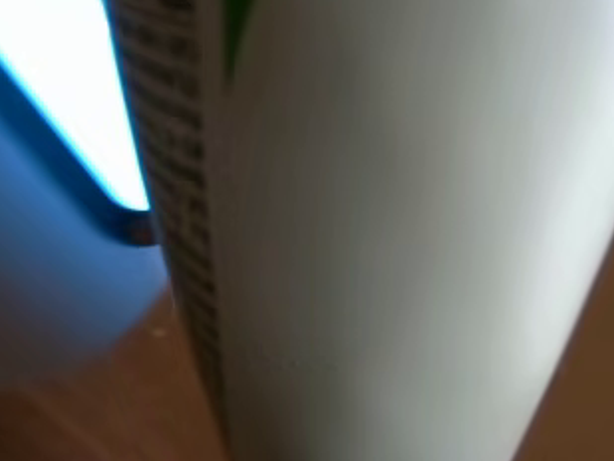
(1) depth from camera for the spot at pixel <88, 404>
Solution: 181 millimeters
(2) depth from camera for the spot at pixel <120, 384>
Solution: 192 millimeters
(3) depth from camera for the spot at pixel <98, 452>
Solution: 183 millimeters
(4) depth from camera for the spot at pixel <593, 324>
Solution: 304 millimeters
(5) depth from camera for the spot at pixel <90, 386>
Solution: 182 millimeters
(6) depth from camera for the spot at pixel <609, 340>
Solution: 308 millimeters
